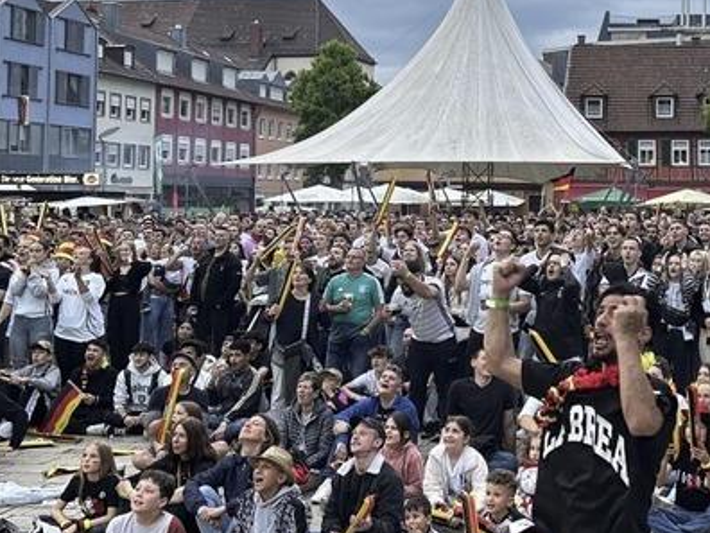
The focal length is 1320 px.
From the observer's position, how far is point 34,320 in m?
14.1

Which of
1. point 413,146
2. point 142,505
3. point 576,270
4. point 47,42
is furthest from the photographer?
point 47,42

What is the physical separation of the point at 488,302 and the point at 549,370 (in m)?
0.37

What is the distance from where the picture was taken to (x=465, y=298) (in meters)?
13.3

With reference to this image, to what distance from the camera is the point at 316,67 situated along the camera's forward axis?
209 feet

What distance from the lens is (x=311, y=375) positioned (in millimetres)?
10873

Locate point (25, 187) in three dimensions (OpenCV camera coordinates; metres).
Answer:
(-8.65, -2.08, 35.34)

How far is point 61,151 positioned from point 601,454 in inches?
2398

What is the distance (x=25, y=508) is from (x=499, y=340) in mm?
7186

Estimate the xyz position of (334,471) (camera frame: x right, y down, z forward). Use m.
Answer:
(-0.15, 1.50, 9.79)

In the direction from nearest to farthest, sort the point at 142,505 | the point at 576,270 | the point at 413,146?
the point at 142,505, the point at 576,270, the point at 413,146

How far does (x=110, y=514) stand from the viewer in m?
8.77

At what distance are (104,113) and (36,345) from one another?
54434 millimetres

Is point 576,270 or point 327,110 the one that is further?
point 327,110

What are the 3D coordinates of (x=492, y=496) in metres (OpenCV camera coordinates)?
(0.83, 1.38, 7.97)

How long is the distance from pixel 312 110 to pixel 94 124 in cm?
1062

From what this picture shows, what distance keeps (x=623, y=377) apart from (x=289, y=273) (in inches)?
398

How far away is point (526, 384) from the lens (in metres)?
4.08

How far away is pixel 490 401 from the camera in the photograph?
35.0 ft

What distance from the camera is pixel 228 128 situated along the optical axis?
79775mm

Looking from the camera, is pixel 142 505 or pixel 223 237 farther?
pixel 223 237

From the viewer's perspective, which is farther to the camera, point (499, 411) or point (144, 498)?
point (499, 411)

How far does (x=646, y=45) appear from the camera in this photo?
233 feet
